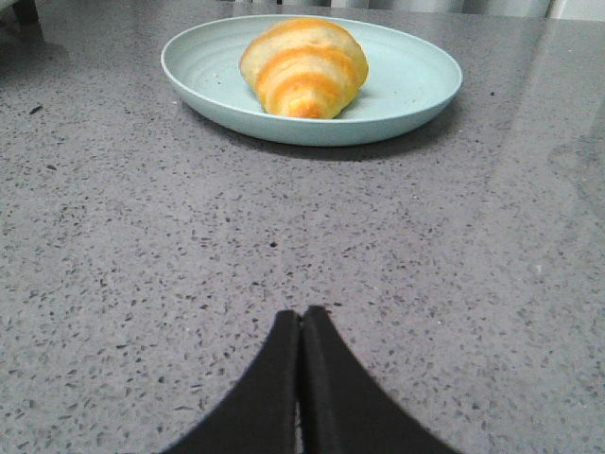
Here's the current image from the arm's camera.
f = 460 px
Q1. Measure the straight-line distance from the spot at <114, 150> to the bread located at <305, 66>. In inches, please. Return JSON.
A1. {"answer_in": 4.7}

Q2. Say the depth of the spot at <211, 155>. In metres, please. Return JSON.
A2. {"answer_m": 0.263}

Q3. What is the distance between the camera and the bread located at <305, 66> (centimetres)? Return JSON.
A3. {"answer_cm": 27.6}

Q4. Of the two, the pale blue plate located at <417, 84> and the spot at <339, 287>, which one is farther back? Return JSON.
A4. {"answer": "pale blue plate located at <417, 84>"}

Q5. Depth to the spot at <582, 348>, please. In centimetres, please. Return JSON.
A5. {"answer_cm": 17.1}

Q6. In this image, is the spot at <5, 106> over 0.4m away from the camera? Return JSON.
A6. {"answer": false}

